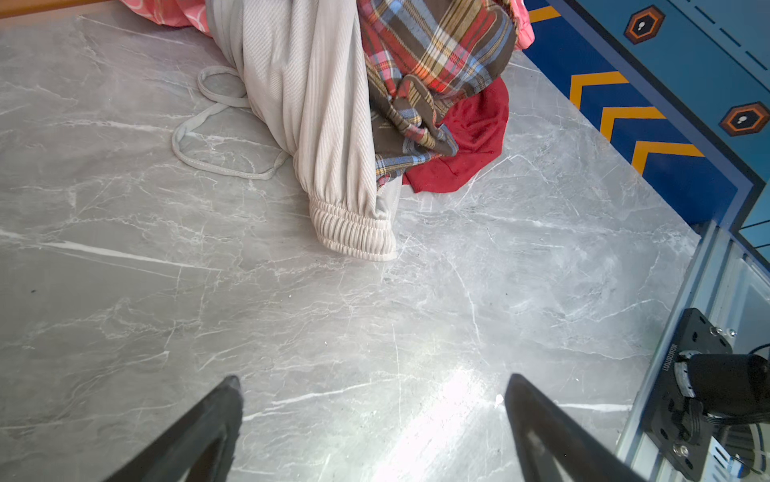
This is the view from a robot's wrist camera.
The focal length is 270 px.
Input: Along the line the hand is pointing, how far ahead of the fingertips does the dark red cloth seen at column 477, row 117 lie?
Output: 36.2 centimeters
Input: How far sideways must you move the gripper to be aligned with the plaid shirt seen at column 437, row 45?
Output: 5.6 centimeters to the right
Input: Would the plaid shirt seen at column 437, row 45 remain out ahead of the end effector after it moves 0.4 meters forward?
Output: No
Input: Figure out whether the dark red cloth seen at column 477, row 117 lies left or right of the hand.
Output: Right
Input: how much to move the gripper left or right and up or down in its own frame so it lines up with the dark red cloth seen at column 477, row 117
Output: 15.0 centimeters to the right, 5.7 centimeters up
